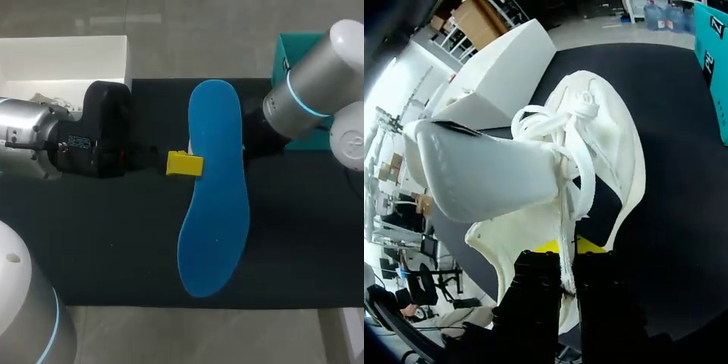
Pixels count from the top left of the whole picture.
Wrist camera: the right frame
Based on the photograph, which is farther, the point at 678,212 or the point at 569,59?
the point at 569,59

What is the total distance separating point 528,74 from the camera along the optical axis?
1.090 feet

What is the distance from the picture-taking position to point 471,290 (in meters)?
1.404

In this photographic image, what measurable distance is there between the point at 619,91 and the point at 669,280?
329 mm

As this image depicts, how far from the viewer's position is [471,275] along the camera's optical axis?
0.334 m

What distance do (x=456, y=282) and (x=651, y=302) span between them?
7.099 feet

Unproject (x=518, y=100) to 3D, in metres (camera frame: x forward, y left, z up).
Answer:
(0.332, 0.069, 0.184)

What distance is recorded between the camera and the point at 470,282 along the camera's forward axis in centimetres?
143.0

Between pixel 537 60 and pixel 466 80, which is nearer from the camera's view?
pixel 537 60

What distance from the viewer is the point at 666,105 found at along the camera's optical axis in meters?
0.191

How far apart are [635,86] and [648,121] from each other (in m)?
0.090

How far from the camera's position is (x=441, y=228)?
47.0 cm

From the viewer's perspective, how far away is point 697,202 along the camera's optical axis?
0.141 meters

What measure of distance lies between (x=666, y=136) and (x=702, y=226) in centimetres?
14.4

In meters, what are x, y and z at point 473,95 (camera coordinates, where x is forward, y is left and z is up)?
(0.251, 0.144, 0.161)

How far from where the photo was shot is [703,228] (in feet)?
0.416
